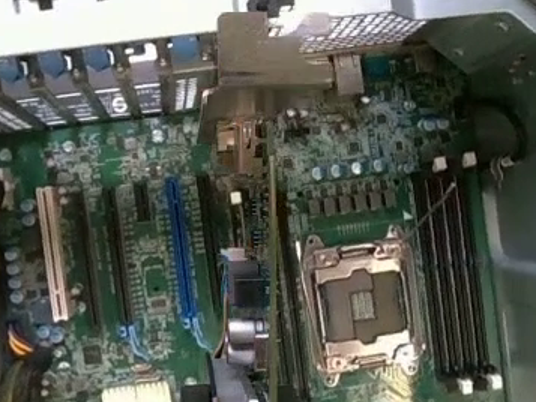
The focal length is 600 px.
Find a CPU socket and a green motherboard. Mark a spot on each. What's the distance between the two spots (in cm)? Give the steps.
CPU socket: at (358, 287), depth ≈ 39.2 cm
Green motherboard: at (349, 162), depth ≈ 39.3 cm
Offset across the image ≈ 8.3 cm
Depth offset = 39.3 − 39.2 = 0.1 cm
Total distance = √(offset across the image² + depth offset²) = √(8.3² + 0.1²) = 8.3 cm
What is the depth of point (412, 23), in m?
0.324
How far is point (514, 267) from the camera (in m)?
0.377
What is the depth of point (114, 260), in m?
0.384
